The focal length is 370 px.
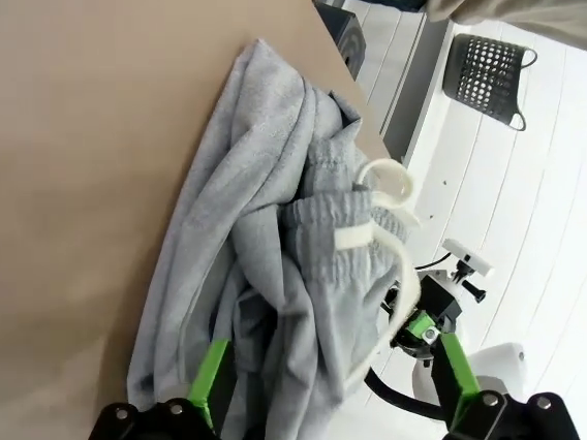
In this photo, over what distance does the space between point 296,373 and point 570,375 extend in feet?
6.478

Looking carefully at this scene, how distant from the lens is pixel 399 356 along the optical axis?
1.652 metres

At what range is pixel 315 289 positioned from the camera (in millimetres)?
161

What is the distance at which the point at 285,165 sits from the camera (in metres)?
0.161

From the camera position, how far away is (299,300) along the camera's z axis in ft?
0.517

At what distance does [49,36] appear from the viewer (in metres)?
0.070

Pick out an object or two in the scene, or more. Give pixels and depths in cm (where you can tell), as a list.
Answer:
- pants (266, 265): 15.5 cm
- black mesh basket (490, 63)

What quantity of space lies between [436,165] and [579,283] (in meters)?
0.917

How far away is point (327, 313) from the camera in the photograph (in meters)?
0.160

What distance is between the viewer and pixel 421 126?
0.786 meters

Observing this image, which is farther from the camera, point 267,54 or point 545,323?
point 545,323

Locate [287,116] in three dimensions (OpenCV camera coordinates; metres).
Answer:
(-0.003, -0.046, 0.162)

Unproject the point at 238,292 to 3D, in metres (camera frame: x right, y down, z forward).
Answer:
(-0.026, 0.035, 0.175)

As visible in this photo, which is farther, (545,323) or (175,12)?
(545,323)

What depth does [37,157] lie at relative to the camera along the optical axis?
0.082 meters

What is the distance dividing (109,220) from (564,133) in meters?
1.915

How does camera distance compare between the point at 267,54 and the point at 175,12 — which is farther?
the point at 267,54

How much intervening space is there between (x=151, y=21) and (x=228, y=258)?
0.109 meters
